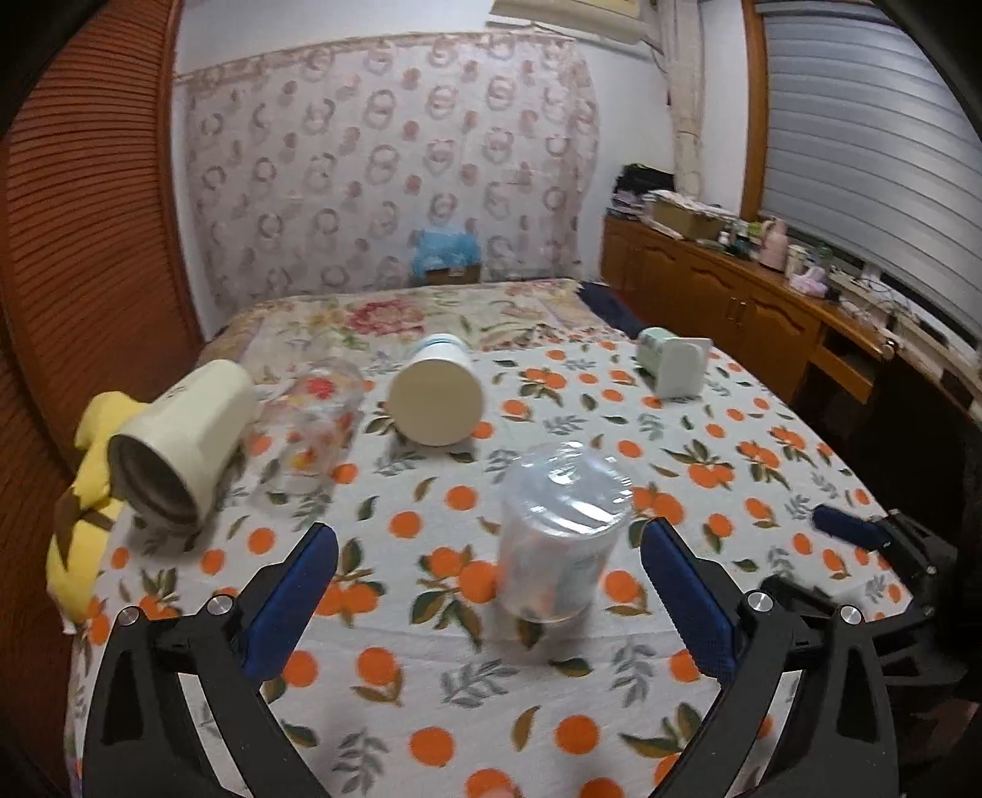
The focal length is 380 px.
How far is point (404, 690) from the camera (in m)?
0.144
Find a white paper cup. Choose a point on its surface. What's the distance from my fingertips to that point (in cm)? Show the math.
Where the fingertips would meet: at (490, 515), depth ≈ 13.1 cm
White paper cup: at (434, 402), depth ≈ 26.8 cm
Forward = object depth − fingertip depth = 26.8 − 13.1 = 13.7 cm
Right of the fingertips ≈ -4.0 cm
Down from the fingertips ≈ -4.5 cm
Straight-line distance = √(forward² + right² + down²) = √(13.7² + (-4.0)² + (-4.5)²) = 15.0 cm
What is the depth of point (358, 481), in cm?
25.6
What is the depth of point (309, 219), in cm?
166.2
